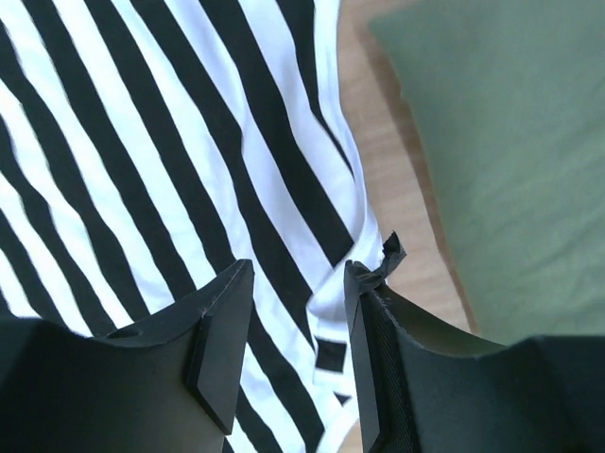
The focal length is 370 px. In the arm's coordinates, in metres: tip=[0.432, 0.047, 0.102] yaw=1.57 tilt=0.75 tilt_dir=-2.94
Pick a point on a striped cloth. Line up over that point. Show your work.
Striped cloth: at (177, 143)
Where the gripper would land: (324, 236)
Error right in the image ≈ -0.096 m
Error up in the image ≈ 0.058 m
Image right, in the arm's axes = (cos(yaw), sin(yaw)) = (cos(1.57), sin(1.57)) = (0.001, 1.000)
Image up, in the arm's axes = (-sin(yaw), cos(yaw)) = (-1.000, 0.001)
Move = error right · image right + error up · image up = -0.096 · (0.001, 1.000) + 0.058 · (-1.000, 0.001) = (-0.058, -0.096) m
Goal = tip + move = (0.432, 0.047) + (-0.058, -0.096) = (0.374, -0.049) m
Distance to move = √((-0.058)² + (-0.096)²) = 0.112 m
Lined up before moving (within 0.02 m)? 0.112 ≥ 0.02, so no
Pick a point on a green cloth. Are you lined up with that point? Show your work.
Green cloth: at (503, 75)
Where the gripper would land: (324, 236)
Error right in the image ≈ 0.086 m
Error up in the image ≈ 0.085 m
Image right, in the arm's axes = (cos(yaw), sin(yaw)) = (cos(1.57), sin(1.57)) = (0.001, 1.000)
Image up, in the arm's axes = (-sin(yaw), cos(yaw)) = (-1.000, 0.001)
Move = error right · image right + error up · image up = 0.086 · (0.001, 1.000) + 0.085 · (-1.000, 0.001) = (-0.085, 0.086) m
Goal = tip + move = (0.432, 0.047) + (-0.085, 0.086) = (0.347, 0.133) m
Distance to move = √((-0.085)² + 0.086²) = 0.121 m
Lined up (within 0.02 m)? 0.121 ≥ 0.02, so no
